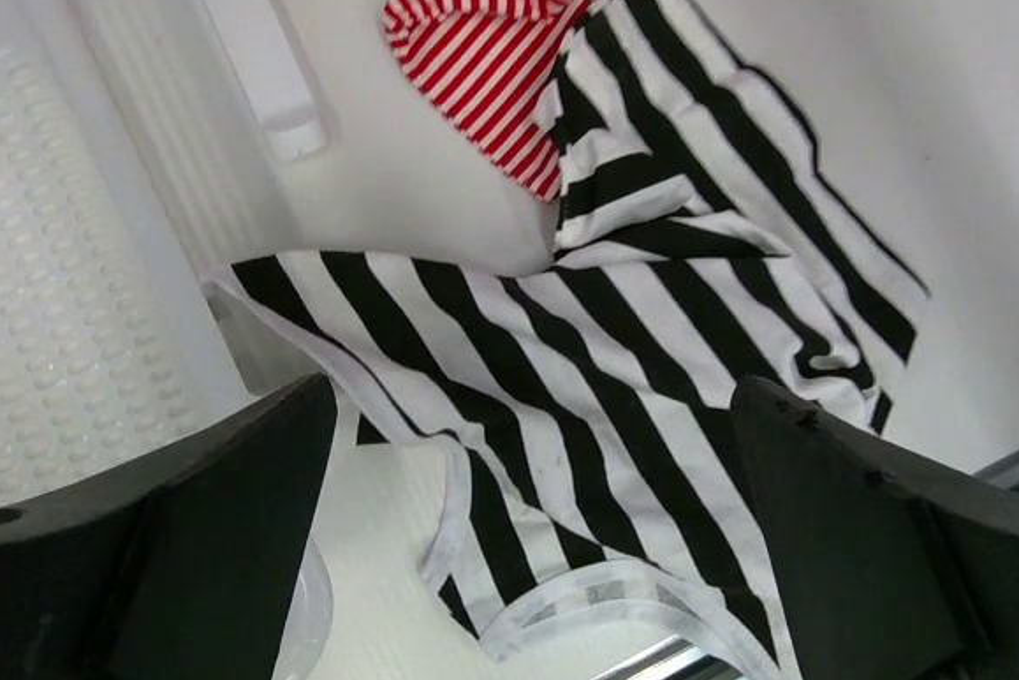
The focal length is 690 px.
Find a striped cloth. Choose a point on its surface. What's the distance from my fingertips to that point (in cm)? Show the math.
Where the fingertips would meet: at (539, 397), depth ≈ 14.9 cm
Striped cloth: at (571, 384), depth ≈ 34.0 cm
Ahead = object depth − fingertip depth = 34.0 − 14.9 = 19.1 cm
Right of the fingertips ≈ 1.3 cm
Down from the fingertips ≈ 1.9 cm
Total distance = √(ahead² + right² + down²) = √(19.1² + 1.3² + 1.9²) = 19.2 cm
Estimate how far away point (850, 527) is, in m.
0.096
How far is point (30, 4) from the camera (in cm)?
24.2
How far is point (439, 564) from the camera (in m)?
0.346
